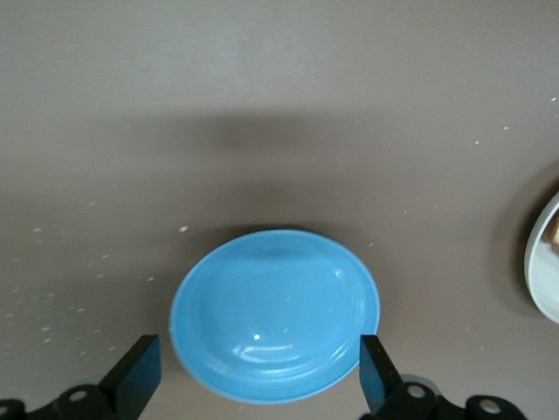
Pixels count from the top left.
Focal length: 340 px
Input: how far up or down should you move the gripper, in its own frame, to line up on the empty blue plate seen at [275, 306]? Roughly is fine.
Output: You'd move 2 inches down.
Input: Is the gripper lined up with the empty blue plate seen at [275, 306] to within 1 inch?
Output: Nope
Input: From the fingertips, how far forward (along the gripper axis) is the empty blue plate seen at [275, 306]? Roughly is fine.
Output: 7 inches along the approach axis.
